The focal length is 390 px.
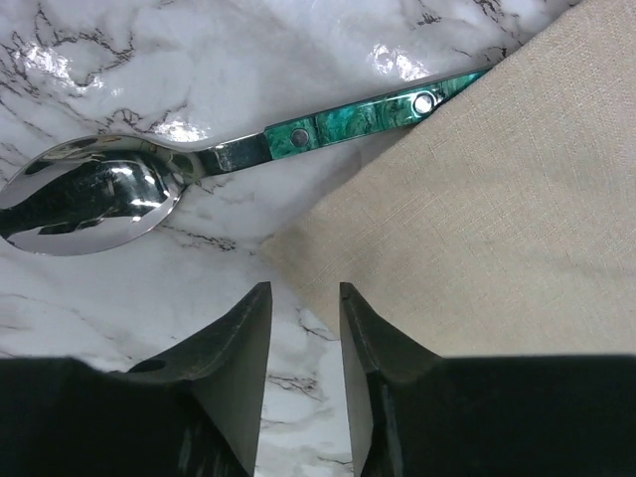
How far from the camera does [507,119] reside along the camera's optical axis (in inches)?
6.09

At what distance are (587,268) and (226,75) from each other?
0.624ft

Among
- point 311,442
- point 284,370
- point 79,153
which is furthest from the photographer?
point 311,442

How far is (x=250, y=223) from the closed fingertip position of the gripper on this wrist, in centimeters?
4.0

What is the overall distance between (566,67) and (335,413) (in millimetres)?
204

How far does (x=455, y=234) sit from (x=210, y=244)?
4.33 inches

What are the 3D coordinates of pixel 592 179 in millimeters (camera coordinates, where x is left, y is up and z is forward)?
(-120, 27, 170)

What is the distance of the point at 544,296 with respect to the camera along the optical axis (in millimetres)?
198

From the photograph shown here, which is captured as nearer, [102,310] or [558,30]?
[558,30]

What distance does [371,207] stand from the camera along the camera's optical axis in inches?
6.61

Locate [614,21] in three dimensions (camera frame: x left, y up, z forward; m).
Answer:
(-0.107, 0.080, 0.141)

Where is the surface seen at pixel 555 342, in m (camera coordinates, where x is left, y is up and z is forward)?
(-0.130, -0.057, 0.214)

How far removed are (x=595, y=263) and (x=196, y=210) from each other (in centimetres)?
19.2

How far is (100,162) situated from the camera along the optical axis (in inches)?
5.15

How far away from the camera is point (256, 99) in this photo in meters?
0.144

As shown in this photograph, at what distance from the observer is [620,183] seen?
0.172 metres

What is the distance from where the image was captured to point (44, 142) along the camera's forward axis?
0.145 metres

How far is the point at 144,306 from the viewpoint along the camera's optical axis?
0.183 metres

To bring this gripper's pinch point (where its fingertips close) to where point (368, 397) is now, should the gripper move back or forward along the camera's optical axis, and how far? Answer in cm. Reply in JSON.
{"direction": "back", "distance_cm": 9.2}

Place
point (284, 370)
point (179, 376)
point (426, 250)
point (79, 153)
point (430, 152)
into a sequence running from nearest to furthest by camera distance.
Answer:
point (179, 376)
point (79, 153)
point (430, 152)
point (426, 250)
point (284, 370)

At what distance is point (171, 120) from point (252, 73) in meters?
0.036

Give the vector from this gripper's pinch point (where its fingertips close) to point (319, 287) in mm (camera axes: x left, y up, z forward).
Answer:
(-5, -3, 36)

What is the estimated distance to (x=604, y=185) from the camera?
6.76 inches

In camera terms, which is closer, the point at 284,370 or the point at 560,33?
the point at 560,33

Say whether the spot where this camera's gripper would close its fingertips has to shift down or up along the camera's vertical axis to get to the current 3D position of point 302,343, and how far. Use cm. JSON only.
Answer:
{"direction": "down", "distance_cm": 3.3}

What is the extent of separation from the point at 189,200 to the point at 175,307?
0.183 feet

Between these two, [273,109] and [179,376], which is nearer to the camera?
[179,376]
